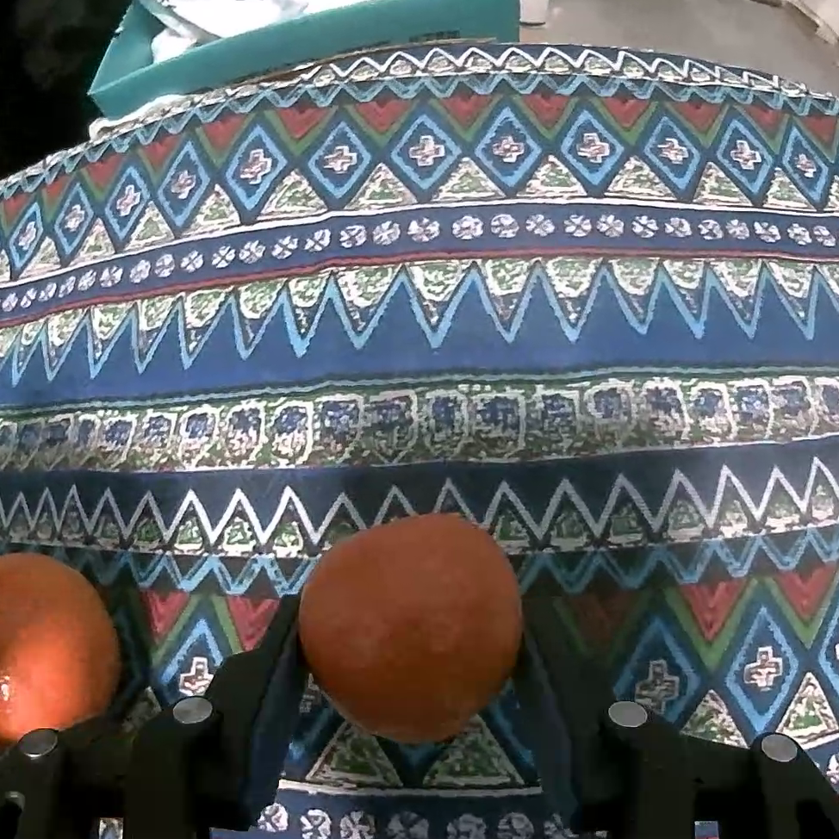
Where is the teal box near <222, 64> relative to the orange near <409, 620> in the image, left or right?
Answer:
left
Is the teal box near <222, 64> supposed to come closer to the camera or go farther from the camera to get to the orange near <409, 620>?
Answer:
closer
Say whether the orange near <409, 620> appears up or down from the teal box near <222, 64> in the image.
Answer:
down
Is the measured width of the orange near <409, 620> below 2.2 cm?
Answer:
No.
